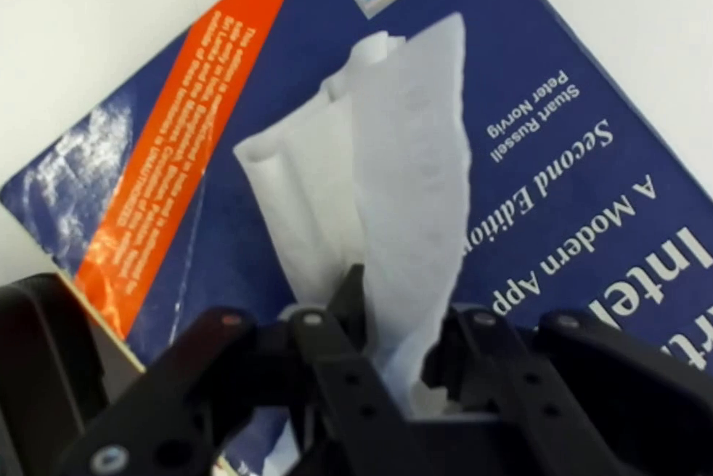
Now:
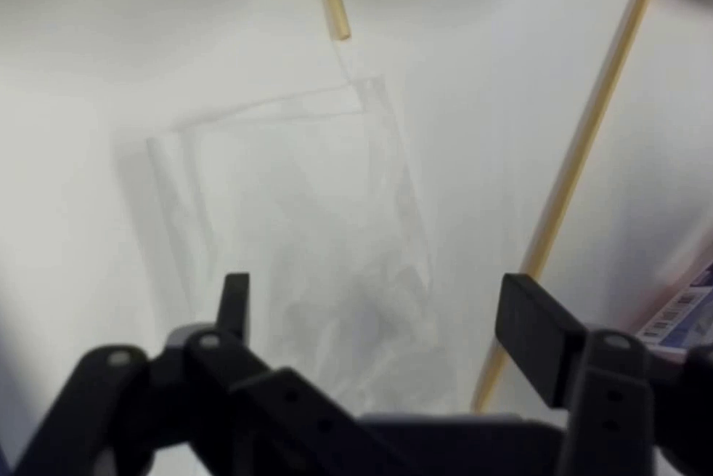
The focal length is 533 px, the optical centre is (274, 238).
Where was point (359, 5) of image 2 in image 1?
out of view
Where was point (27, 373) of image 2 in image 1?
hidden
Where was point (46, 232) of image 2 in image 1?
[644, 53]
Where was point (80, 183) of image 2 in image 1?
out of view
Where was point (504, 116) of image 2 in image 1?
out of view
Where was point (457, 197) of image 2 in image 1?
out of view
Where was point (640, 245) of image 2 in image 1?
out of view
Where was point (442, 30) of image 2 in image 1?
out of view
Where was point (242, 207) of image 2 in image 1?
out of view
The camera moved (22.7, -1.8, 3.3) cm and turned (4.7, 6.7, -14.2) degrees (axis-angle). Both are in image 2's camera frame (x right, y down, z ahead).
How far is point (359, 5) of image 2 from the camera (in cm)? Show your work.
In image 1: out of view, so can't triangulate
Estimated depth: about 22.6 cm
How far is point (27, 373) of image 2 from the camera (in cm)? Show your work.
In image 1: hidden, so can't triangulate
Estimated depth: about 20.7 cm
